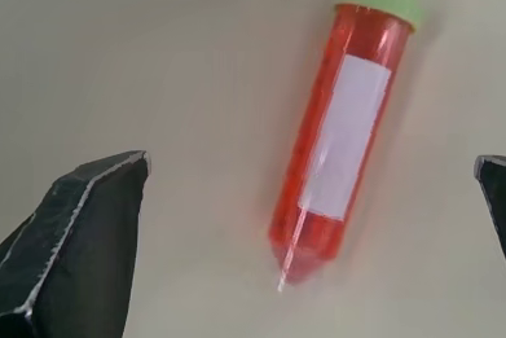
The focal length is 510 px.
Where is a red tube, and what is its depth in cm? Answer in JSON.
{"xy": [375, 22], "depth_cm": 19.6}
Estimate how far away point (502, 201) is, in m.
0.10
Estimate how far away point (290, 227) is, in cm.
19.8
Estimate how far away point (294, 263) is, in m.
0.20
